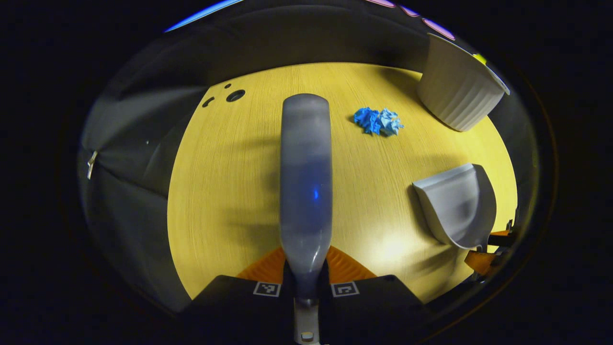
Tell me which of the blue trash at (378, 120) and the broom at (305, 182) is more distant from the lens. The blue trash.
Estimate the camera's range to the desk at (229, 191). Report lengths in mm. 231 mm.
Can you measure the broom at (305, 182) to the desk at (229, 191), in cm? 17.7 cm.
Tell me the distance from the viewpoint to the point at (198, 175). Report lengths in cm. 25.2 cm.
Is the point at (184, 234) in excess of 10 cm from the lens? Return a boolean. True
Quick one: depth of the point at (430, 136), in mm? 230 mm.
